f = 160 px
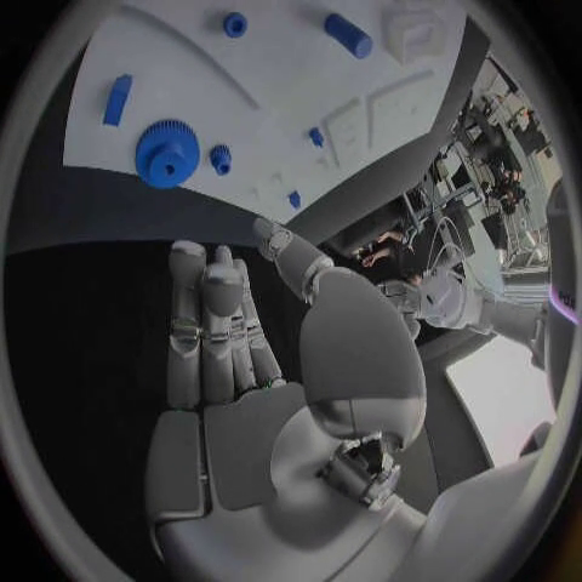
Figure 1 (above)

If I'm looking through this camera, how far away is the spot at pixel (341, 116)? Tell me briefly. The spot at pixel (341, 116) sits 14.6 cm from the camera.
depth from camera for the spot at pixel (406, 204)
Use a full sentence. The spot at pixel (406, 204) is at a depth of 96.4 cm.
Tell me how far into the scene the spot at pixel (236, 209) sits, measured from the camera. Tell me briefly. The depth of the spot at pixel (236, 209) is 25.8 cm.
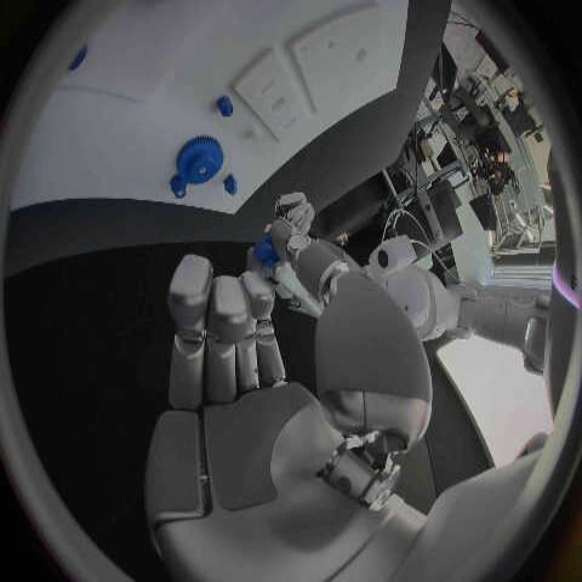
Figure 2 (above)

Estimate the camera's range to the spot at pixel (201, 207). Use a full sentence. Measured from the camera, the spot at pixel (201, 207) is 25.8 cm away.
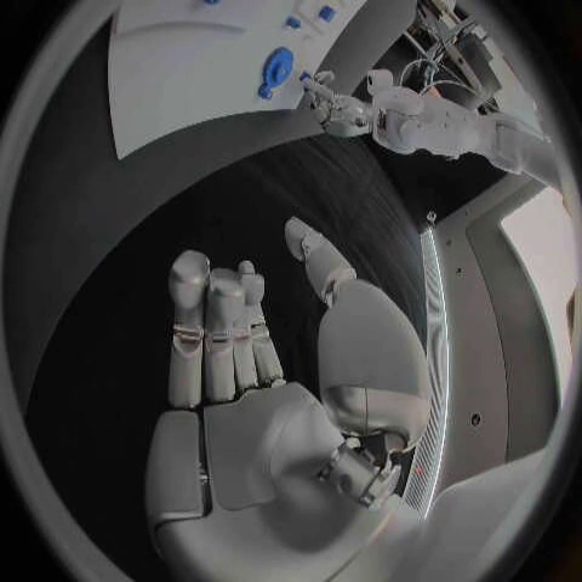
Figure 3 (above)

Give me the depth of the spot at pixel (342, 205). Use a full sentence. The distance between the lens and the spot at pixel (342, 205) is 112.9 cm.
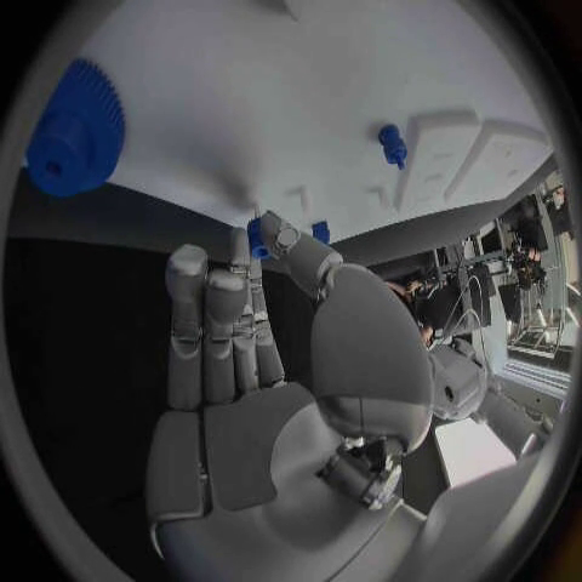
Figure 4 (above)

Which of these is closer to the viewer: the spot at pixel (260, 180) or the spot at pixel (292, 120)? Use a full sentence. Comparing the spot at pixel (260, 180) with the spot at pixel (292, 120), the nearer to the camera is the spot at pixel (292, 120).
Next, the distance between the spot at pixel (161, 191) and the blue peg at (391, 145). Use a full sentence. The direct distance between the spot at pixel (161, 191) and the blue peg at (391, 145) works out to 14.7 cm.
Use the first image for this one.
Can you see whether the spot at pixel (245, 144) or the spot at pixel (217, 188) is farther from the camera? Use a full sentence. Between the spot at pixel (245, 144) and the spot at pixel (217, 188), the object deeper in the scene is the spot at pixel (217, 188).
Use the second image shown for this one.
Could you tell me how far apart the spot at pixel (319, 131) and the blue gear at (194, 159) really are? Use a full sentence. The blue gear at (194, 159) lies at a distance from the spot at pixel (319, 131) of about 20.5 cm.
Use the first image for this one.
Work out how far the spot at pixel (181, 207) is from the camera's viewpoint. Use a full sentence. The z-distance from the camera to the spot at pixel (181, 207) is 18.6 cm.
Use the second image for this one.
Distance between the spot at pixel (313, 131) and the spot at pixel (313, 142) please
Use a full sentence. The spot at pixel (313, 131) and the spot at pixel (313, 142) sit about 3.2 cm from each other.
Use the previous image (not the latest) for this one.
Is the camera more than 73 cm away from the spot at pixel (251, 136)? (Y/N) N.
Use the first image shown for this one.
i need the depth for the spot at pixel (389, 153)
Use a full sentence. The estimated depth of the spot at pixel (389, 153) from the camera is 25.7 cm.
